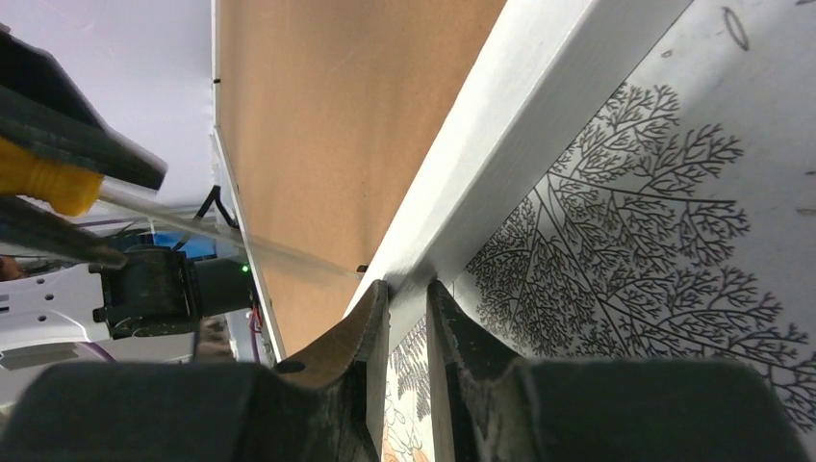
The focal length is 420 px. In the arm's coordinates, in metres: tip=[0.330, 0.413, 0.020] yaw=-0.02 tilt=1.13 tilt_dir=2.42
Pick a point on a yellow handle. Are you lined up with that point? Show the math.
Yellow handle: at (40, 178)
Where the gripper would land if lowered straight down: (409, 286)
Error right in the picture ≈ 0.000 m
Error up in the picture ≈ 0.046 m
Picture right, in the arm's axes = (cos(yaw), sin(yaw)) = (cos(-0.02), sin(-0.02)) = (1.000, -0.020)
Picture up, in the arm's axes = (-sin(yaw), cos(yaw)) = (0.020, 1.000)
Move = error right · picture right + error up · picture up = 0.000 · (1.000, -0.020) + 0.046 · (0.020, 1.000) = (0.001, 0.046) m
Goal = tip + move = (0.330, 0.413) + (0.001, 0.046) = (0.331, 0.459) m
Length of the move = √(0.001² + 0.046²) = 0.046 m
Lined up (within 0.02 m)? 0.046 ≥ 0.02, so no
